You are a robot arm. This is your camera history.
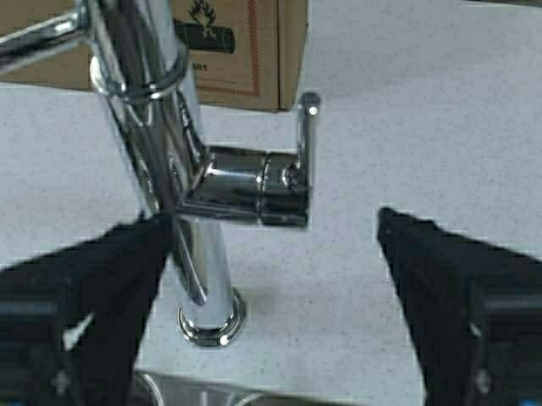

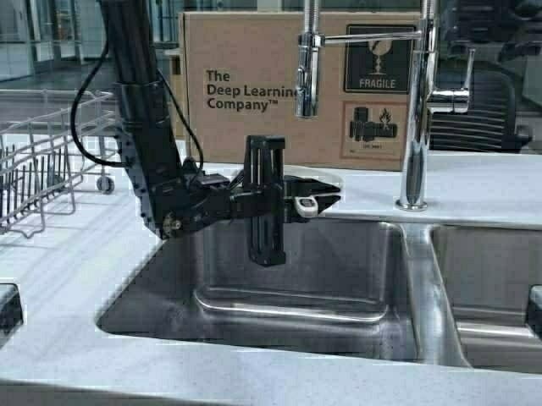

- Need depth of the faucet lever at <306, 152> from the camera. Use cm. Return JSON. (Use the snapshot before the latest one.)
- {"estimate_cm": 23.5}
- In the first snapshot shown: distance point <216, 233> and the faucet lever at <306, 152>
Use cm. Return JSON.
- {"estimate_cm": 10.2}
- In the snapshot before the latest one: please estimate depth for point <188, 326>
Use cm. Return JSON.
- {"estimate_cm": 40.6}
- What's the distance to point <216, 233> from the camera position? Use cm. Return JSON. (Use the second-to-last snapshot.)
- {"estimate_cm": 31.4}
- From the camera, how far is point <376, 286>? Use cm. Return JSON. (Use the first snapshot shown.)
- {"estimate_cm": 43.8}
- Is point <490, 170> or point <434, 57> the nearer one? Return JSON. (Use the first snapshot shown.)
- {"estimate": "point <490, 170>"}
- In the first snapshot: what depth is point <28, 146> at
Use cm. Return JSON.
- {"estimate_cm": 51.2}
